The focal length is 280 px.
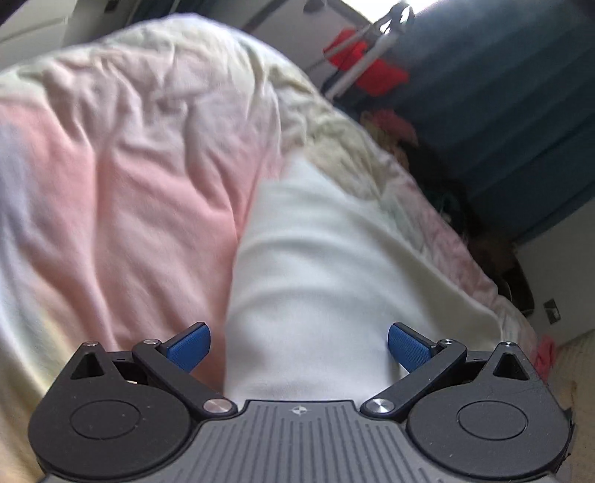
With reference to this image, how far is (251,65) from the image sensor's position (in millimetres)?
359

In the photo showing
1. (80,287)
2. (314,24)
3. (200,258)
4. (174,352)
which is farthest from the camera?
(314,24)

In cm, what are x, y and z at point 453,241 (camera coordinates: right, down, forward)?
(38.8, -3.2, 61.4)

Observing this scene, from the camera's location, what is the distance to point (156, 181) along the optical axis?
7.08 inches

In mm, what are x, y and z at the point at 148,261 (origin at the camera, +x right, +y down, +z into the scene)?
(-95, 4, 156)

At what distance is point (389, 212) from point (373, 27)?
0.889 m

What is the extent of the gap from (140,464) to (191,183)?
202 mm

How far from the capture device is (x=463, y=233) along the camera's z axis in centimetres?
126.4

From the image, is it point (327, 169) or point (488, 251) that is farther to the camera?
point (488, 251)

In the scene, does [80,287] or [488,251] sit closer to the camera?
[80,287]

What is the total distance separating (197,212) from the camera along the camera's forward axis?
0.645 ft

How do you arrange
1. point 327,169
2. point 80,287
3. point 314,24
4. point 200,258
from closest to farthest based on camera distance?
point 80,287 < point 200,258 < point 327,169 < point 314,24

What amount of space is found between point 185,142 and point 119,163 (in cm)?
6.5

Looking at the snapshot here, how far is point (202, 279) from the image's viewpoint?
178 millimetres

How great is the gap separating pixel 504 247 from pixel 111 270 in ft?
5.989

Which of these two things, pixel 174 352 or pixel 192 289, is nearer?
pixel 174 352

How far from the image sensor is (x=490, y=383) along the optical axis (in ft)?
0.190

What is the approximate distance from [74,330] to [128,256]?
5.9 centimetres

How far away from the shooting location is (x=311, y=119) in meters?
0.421

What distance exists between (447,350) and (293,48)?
5.497 feet

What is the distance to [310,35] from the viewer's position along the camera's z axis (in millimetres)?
1174

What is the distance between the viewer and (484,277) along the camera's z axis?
66.7 centimetres

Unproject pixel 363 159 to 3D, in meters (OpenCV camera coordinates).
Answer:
(0.121, -0.177, 0.484)
